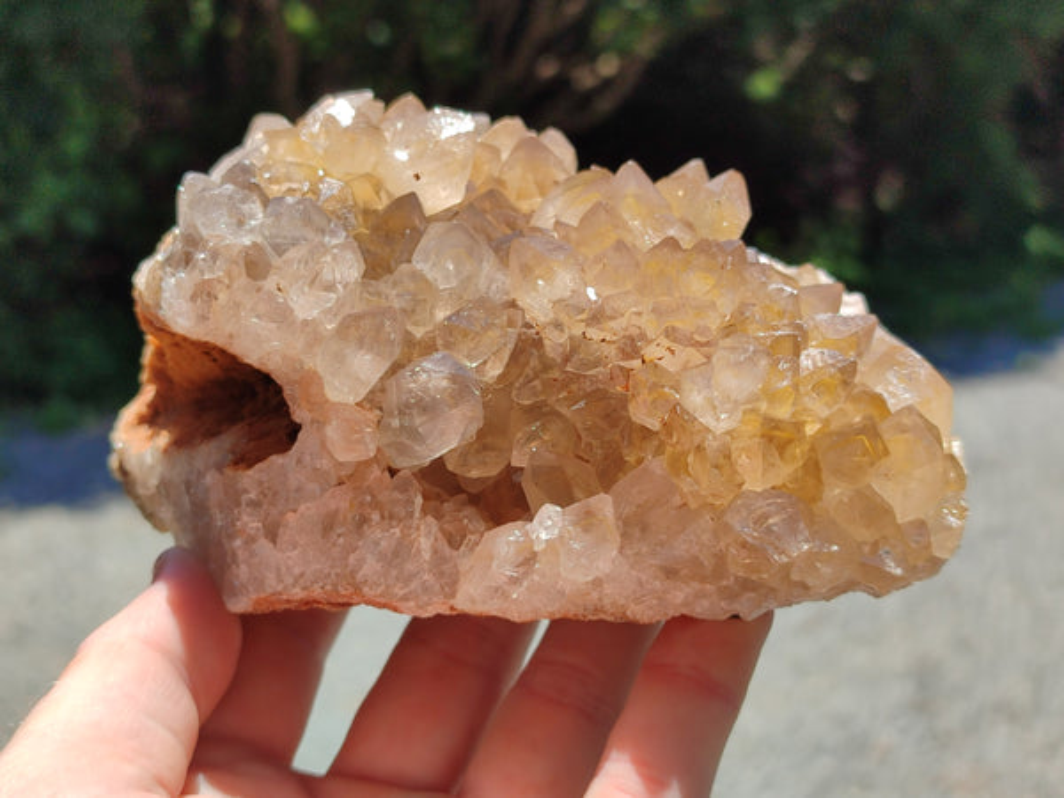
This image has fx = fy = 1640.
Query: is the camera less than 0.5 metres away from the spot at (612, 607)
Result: Yes
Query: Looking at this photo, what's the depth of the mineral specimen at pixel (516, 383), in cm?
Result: 25.0
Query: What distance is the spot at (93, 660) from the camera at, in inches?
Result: 9.7
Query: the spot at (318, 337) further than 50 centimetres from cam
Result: No
